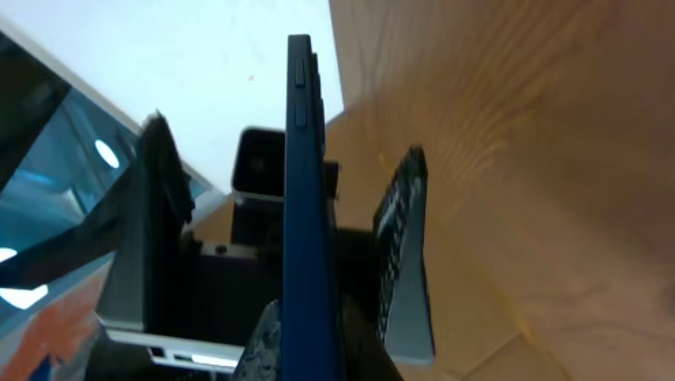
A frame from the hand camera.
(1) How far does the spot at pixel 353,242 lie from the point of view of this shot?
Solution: It's roughly 8.2 inches from the lens.
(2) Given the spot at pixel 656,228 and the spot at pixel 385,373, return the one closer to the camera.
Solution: It's the spot at pixel 385,373.
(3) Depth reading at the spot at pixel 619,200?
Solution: Approximately 16.0 inches.
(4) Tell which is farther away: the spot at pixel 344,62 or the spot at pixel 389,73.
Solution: Probably the spot at pixel 344,62.
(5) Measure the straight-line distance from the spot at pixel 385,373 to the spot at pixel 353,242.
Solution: About 5.6 inches.
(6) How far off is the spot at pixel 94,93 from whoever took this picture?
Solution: 21.4 inches.
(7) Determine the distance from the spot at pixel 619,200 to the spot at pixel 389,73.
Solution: 14.3 inches
